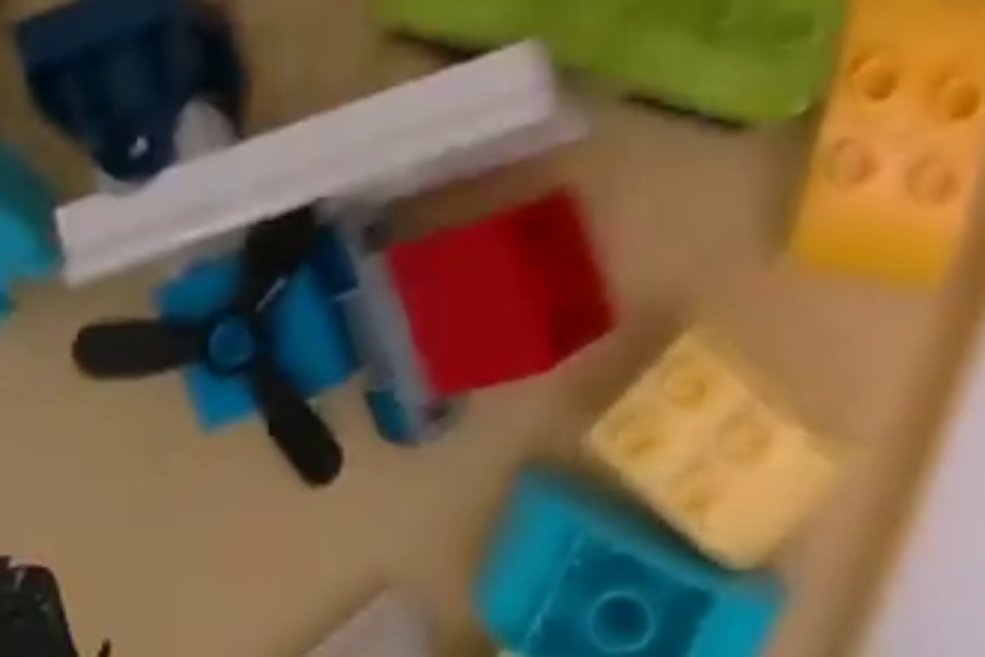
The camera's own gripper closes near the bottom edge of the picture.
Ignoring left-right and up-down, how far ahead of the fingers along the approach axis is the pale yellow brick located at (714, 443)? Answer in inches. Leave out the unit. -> 4.9
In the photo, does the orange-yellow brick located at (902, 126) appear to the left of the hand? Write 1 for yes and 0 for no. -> 0
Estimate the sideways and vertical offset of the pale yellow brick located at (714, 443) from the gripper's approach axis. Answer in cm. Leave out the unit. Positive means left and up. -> -1.7, -7.6
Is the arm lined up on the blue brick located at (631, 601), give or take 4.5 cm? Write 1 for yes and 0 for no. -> 0
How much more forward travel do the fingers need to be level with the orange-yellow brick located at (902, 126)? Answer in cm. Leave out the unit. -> 14.6
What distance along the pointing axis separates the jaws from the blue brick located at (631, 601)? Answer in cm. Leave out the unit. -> 11.2
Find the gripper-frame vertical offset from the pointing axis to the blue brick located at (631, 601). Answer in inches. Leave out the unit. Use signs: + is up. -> -4.2
